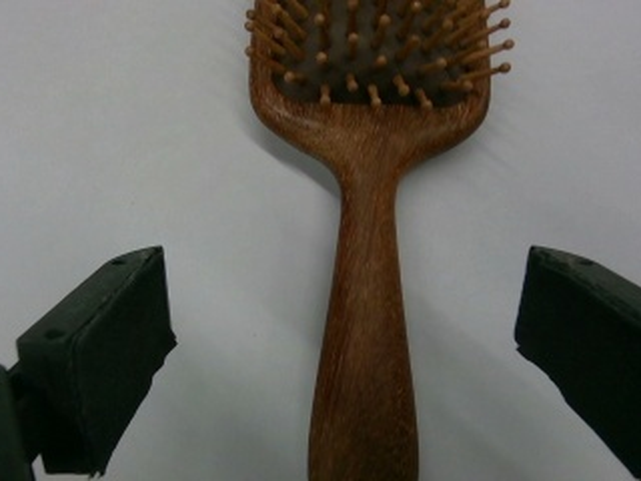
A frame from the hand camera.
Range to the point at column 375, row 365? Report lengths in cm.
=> About 11.9cm.
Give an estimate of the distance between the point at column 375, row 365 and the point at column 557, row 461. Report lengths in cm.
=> About 6.6cm.
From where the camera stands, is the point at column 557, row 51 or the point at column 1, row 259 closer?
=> The point at column 1, row 259.
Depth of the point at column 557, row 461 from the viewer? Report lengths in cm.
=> About 13.2cm.
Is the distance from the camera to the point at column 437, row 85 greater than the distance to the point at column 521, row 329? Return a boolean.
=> True
